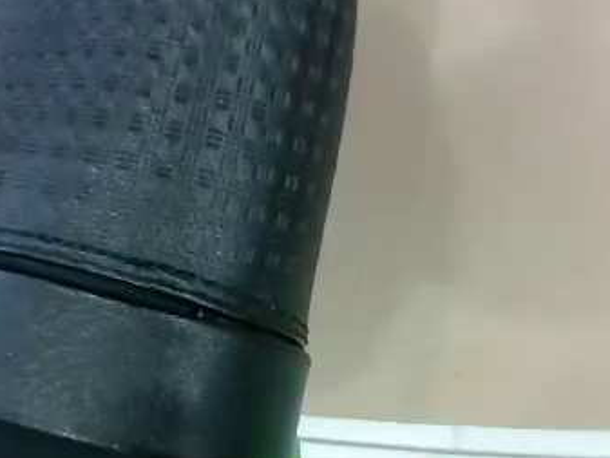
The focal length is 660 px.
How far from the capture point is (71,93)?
9.2cm

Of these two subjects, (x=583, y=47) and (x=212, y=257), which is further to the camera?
(x=583, y=47)

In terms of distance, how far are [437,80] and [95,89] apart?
16.9 centimetres

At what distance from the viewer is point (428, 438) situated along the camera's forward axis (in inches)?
18.26

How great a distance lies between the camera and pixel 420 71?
0.236 meters

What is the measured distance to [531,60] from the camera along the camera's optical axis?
0.224 m

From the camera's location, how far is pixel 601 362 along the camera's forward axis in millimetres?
260

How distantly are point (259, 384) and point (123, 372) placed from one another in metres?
0.021

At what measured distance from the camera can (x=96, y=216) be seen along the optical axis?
0.289ft

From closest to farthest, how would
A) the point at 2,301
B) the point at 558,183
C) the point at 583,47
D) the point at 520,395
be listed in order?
1. the point at 2,301
2. the point at 583,47
3. the point at 558,183
4. the point at 520,395

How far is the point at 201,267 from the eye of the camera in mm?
91

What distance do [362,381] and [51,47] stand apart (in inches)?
8.95

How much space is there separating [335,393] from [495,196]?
0.388 feet

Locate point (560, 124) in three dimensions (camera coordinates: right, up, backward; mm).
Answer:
(95, 40, -230)

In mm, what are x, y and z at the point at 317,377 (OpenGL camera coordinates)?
(6, -68, -296)

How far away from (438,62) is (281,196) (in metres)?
0.155

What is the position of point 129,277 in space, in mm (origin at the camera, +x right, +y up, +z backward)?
(-24, -7, -88)

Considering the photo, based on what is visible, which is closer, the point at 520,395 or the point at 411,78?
the point at 411,78

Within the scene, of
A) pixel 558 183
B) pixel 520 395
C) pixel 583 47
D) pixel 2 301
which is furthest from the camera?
pixel 520 395

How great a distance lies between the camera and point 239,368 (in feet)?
0.306

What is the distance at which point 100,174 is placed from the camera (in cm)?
8.9

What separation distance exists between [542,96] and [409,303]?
100mm

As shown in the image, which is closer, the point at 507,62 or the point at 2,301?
the point at 2,301
